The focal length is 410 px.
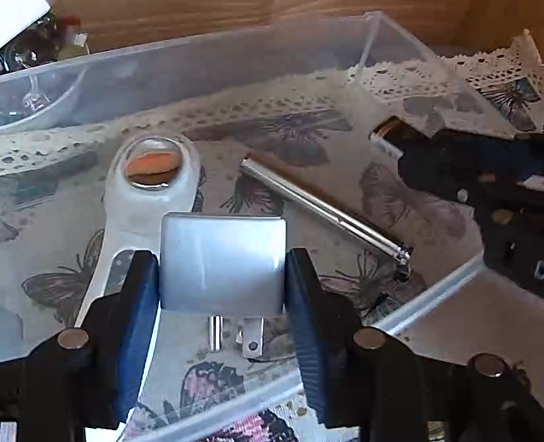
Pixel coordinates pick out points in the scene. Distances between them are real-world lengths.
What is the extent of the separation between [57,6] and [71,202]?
0.143 metres

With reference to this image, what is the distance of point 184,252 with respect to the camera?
0.111m

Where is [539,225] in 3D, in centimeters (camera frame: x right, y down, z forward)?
(8.4, 0.5, 10.9)

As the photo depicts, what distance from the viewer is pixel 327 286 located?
0.656ft

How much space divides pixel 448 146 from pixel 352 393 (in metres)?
0.135

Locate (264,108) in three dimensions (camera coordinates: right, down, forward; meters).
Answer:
(-0.005, -0.074, 0.263)

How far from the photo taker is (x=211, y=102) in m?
0.240

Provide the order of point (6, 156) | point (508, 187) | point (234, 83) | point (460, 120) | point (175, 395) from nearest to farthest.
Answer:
point (508, 187) < point (175, 395) < point (6, 156) < point (460, 120) < point (234, 83)

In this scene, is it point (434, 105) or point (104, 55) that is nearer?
point (104, 55)

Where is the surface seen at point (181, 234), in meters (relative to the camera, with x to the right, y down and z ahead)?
(-0.025, 0.004, 0.110)

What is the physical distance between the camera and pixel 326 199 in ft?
0.730

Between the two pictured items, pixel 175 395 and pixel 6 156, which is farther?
pixel 6 156

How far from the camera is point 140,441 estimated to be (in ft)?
0.272

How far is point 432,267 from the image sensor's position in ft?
0.716

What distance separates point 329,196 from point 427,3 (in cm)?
27.6

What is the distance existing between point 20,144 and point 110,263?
0.085m

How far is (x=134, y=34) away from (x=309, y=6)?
14.9 cm

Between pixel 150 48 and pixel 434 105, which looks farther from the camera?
pixel 434 105

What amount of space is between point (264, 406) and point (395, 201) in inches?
6.88

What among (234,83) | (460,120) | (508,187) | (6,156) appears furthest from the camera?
(234,83)

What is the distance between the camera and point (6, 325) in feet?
0.489

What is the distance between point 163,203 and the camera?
0.555 ft

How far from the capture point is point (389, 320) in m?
0.115
